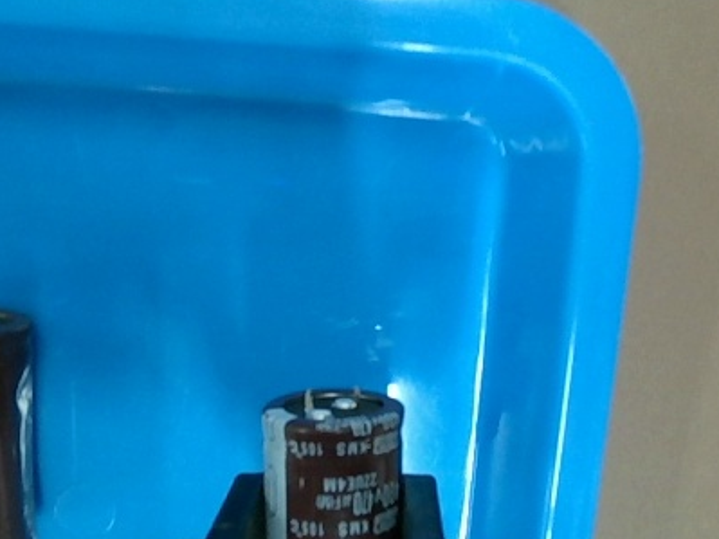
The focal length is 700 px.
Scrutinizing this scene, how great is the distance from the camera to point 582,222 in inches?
6.35

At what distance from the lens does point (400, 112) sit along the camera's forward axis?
179 mm

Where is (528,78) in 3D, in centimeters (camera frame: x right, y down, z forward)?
(3.8, -4.2, 15.5)

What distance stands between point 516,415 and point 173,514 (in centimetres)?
9.8

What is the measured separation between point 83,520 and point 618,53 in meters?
0.192

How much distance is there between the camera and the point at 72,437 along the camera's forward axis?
188 mm

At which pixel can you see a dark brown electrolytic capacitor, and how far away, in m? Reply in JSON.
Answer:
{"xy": [330, 494], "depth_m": 0.134}

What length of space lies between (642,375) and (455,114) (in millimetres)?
94

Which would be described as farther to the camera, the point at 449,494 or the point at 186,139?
the point at 449,494

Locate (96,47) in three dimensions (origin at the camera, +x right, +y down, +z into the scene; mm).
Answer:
(-57, -48, 152)

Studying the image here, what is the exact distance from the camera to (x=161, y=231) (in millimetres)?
180

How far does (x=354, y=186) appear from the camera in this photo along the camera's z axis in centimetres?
18.2

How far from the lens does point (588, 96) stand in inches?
6.05

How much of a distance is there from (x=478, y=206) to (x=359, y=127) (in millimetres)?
38

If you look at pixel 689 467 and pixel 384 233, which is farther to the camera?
pixel 689 467

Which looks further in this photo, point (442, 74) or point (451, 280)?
point (451, 280)

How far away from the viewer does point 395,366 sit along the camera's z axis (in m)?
0.192

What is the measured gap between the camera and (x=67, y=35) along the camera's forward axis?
14.7cm
